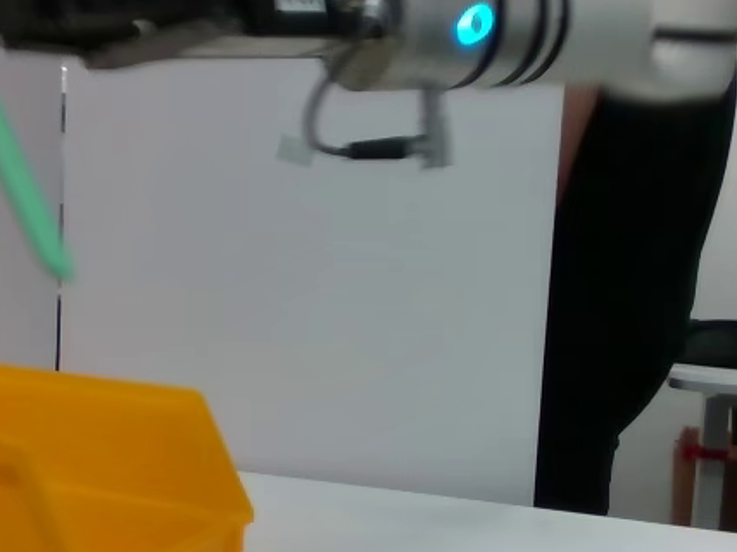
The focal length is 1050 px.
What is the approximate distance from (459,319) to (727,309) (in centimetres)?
214.8

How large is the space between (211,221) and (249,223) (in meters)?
0.03

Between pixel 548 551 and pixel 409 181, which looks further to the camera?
pixel 409 181

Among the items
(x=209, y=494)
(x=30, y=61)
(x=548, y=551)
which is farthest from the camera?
(x=30, y=61)

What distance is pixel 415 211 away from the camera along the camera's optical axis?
821mm

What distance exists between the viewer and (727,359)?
7.267 feet

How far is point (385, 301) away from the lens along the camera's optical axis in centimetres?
83.0

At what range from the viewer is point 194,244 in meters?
0.85

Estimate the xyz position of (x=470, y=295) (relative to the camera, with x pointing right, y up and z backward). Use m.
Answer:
(0.079, -0.016, -0.818)

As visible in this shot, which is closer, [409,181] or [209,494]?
[209,494]

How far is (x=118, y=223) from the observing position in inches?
33.99

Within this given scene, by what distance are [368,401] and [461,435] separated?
7.8 centimetres

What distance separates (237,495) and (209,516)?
0.02 meters

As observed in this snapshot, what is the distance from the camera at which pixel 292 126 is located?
834 mm

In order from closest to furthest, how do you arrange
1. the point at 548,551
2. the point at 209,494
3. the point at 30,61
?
the point at 209,494
the point at 548,551
the point at 30,61

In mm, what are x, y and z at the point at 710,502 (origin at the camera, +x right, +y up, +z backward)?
(698, -467, -2186)

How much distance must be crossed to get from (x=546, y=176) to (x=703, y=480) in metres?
1.56

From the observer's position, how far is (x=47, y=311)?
0.86 metres

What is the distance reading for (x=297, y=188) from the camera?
32.93 inches

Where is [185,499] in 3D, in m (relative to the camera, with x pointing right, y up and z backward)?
(-0.095, -0.116, -0.537)

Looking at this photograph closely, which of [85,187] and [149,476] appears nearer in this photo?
[149,476]

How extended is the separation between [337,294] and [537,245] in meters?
0.16

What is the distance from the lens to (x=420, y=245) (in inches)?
32.38
